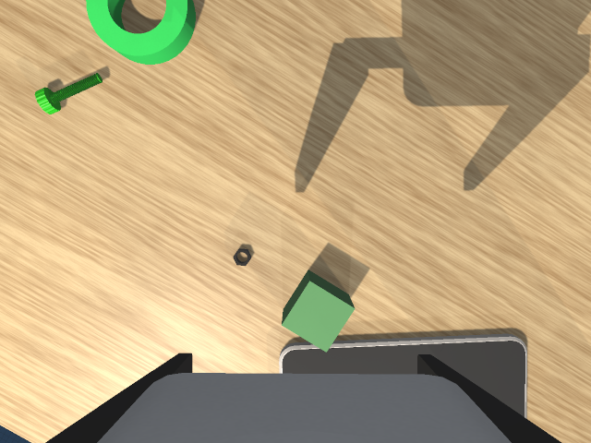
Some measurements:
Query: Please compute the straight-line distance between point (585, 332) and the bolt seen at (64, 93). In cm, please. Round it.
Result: 35
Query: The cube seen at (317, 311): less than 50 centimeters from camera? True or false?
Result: True
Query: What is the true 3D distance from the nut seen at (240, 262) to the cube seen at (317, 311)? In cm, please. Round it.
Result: 6
